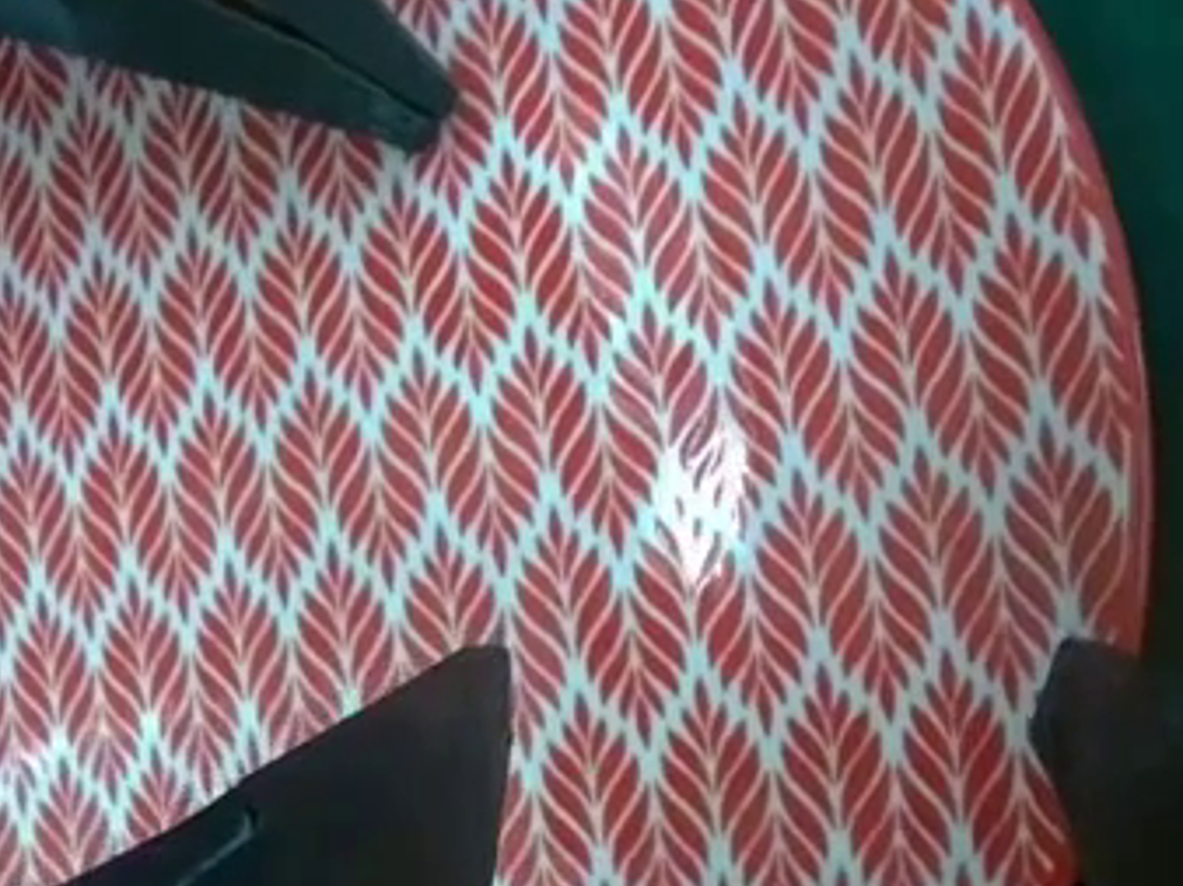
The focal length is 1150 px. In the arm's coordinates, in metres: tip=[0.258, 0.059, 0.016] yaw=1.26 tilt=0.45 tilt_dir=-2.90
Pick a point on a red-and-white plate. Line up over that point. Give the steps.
Red-and-white plate: at (173, 407)
Going straight down, the gripper lands at: (865, 665)
Gap right in the picture ≈ -0.090 m
Gap up in the picture ≈ 0.033 m
Picture right, in the arm's axes = (cos(yaw), sin(yaw)) = (cos(1.26), sin(1.26)) = (0.306, 0.952)
Picture up, in the arm's axes = (-sin(yaw), cos(yaw)) = (-0.952, 0.306)
Move = gap right · picture right + gap up · picture up = -0.090 · (0.306, 0.952) + 0.033 · (-0.952, 0.306) = (-0.059, -0.076) m
Target = tip + move = (0.258, 0.059) + (-0.059, -0.076) = (0.199, -0.017) m
Distance to move = √((-0.059)² + (-0.076)²) = 0.096 m
Lined up to begin with (within 0.02 m)? 0.096 ≥ 0.02, so no
